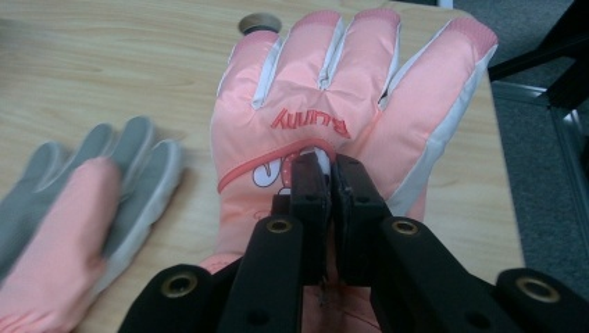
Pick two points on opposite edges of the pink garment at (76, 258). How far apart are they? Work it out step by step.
Physical span ≈ 4.2 cm
Opposite edges: (36, 233), (100, 274)
Span in the image = √((100 - 36)² + (274 - 233)²) = 76 px
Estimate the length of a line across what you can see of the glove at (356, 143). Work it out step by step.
Physical span ≈ 9.8 cm
Opposite edges: (212, 134), (442, 149)
Span in the image = √((442 - 212)² + (149 - 134)²) = 230 px
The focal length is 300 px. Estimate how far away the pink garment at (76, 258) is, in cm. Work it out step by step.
Distance = focal length × physical span / span in the image = 300 × 4.2 / 76 = 16.6 cm
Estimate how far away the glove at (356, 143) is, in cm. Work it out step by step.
Distance = focal length × physical span / span in the image = 300 × 9.8 / 230 = 12.8 cm
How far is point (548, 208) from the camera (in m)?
0.909
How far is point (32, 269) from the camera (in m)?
0.163
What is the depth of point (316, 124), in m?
0.119
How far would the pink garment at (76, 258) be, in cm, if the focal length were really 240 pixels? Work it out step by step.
Distance = focal length × physical span / span in the image = 240 × 4.2 / 76 = 13.3 cm
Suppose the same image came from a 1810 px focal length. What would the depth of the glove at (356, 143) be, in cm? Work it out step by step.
Distance = focal length × physical span / span in the image = 1810 × 9.8 / 230 = 77.1 cm
